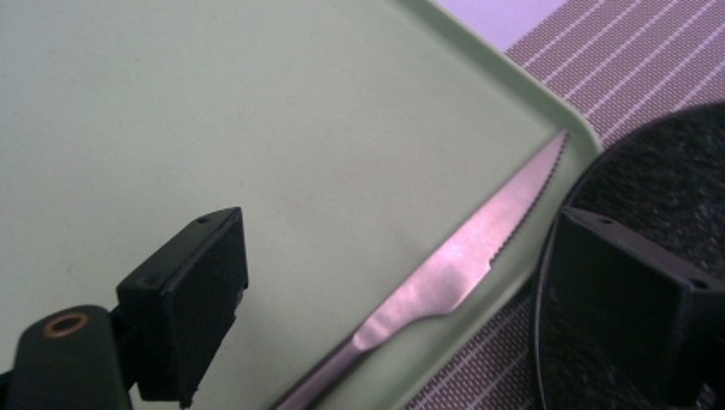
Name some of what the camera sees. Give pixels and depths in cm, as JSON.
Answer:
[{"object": "green tray", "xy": [212, 103], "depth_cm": 18.4}, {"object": "serrated steel knife", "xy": [462, 257], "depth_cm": 15.2}]

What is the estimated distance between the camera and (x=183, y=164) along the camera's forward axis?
17.4 cm

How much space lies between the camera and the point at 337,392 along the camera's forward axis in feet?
0.462

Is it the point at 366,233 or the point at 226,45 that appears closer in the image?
the point at 366,233

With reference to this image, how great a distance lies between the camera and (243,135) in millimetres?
177

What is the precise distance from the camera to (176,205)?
16.8 centimetres

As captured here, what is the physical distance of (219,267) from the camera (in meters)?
0.084

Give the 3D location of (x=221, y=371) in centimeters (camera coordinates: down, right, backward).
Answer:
(6.6, -5.5, -14.5)

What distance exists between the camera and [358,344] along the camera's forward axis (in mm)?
145

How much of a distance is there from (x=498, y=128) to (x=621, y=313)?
0.114m

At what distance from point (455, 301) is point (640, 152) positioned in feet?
0.304

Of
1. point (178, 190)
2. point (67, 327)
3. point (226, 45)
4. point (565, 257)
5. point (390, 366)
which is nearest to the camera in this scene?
point (67, 327)

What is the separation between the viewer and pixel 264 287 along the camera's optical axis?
0.509ft

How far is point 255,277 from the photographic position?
0.514 feet

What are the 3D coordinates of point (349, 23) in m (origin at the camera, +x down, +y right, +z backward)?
(-0.096, -0.006, -0.195)

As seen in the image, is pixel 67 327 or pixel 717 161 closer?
pixel 67 327

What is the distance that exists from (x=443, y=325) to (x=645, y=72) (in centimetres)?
16.1

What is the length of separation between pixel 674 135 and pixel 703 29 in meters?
0.091
